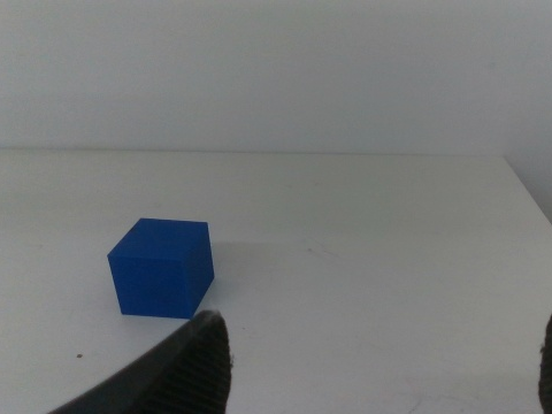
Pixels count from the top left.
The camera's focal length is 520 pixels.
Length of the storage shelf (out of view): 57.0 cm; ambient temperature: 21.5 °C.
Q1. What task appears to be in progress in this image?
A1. The gripper appears to be approaching an object, possibly to pick it up.

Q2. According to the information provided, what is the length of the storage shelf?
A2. 57.0 cm

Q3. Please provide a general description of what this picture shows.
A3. A solid blue cube rests on a plain white surface in front of a pale wall, with dark, ridged gripper fingers visible at the lower edge and the right edge.

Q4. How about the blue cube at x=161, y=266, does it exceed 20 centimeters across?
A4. no

